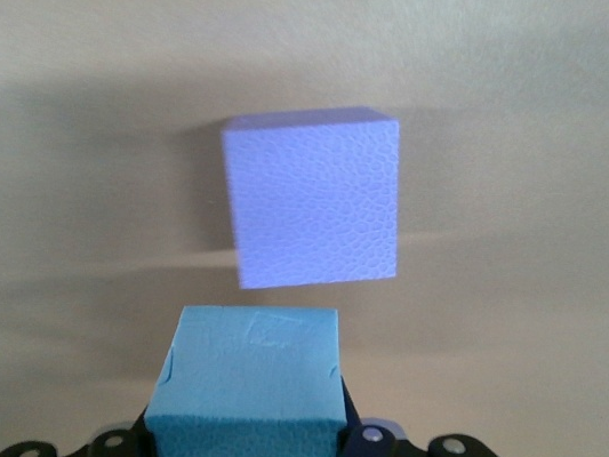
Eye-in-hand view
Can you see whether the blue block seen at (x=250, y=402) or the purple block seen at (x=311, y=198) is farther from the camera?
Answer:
purple block
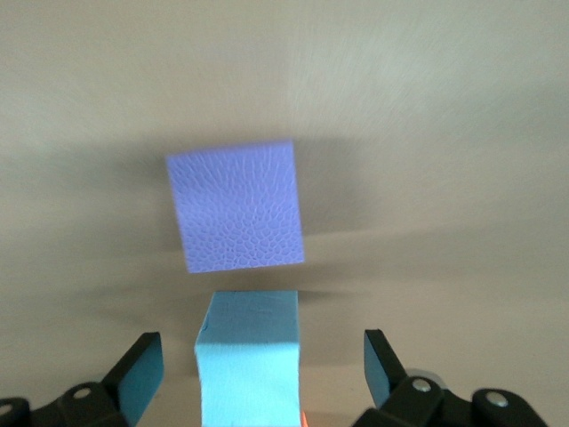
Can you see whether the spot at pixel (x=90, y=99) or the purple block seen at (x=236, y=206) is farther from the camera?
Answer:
spot at pixel (x=90, y=99)
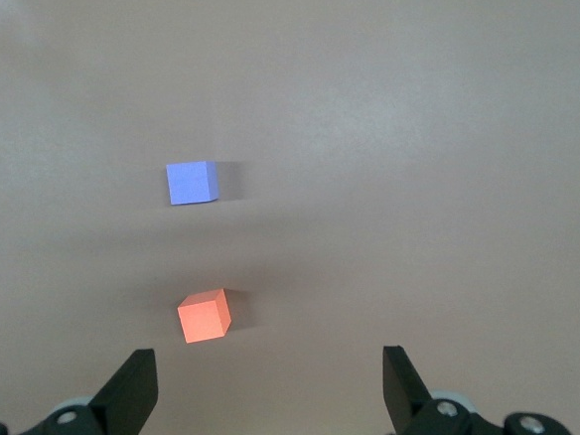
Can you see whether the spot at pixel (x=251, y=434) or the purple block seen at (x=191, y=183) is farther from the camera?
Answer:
spot at pixel (x=251, y=434)
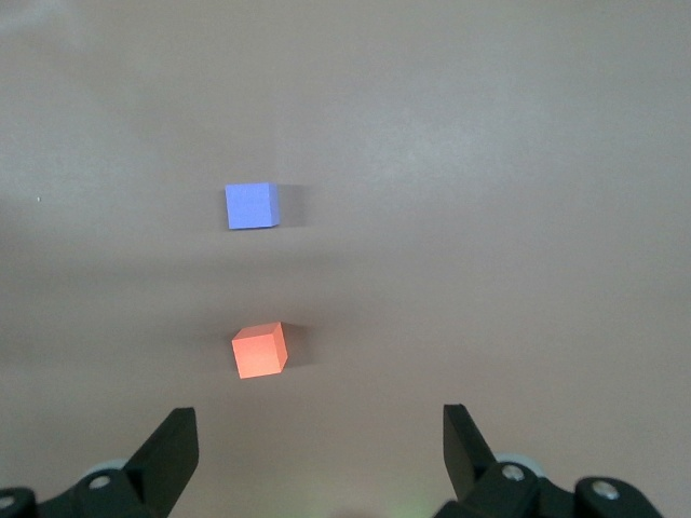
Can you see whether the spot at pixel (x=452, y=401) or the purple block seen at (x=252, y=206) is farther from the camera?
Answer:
spot at pixel (x=452, y=401)
